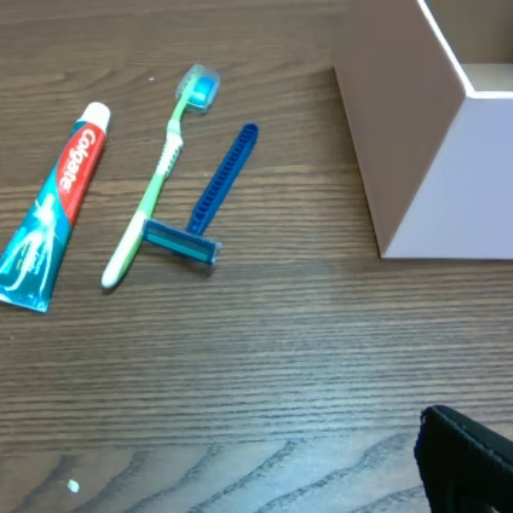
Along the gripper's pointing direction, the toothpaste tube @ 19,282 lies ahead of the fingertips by 13 cm.
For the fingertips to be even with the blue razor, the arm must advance 15 cm.
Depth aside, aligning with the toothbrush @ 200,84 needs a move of 0 cm to the right and 4 cm up.
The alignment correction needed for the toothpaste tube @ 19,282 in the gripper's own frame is 9 cm to the left and 4 cm down.
